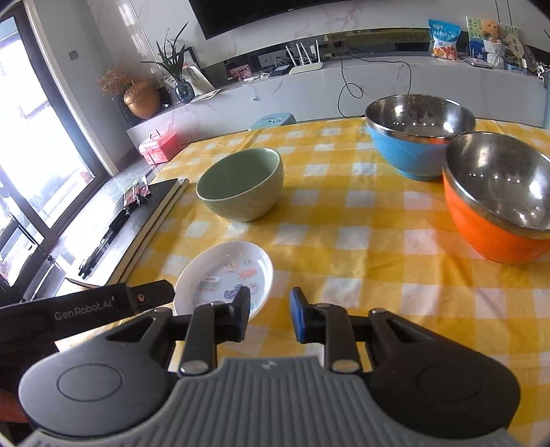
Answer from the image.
From the lens, pixel (370, 270) is about 191 millimeters away.
From the lens, pixel (451, 338) is about 131 millimeters away.
From the lens, pixel (470, 288) is about 147 millimeters away.
From the lens, pixel (63, 200) is about 1925 millimeters away.
From the lens, pixel (274, 142) is about 402 millimeters away.
From the lens, pixel (354, 110) is about 1228 millimeters away.
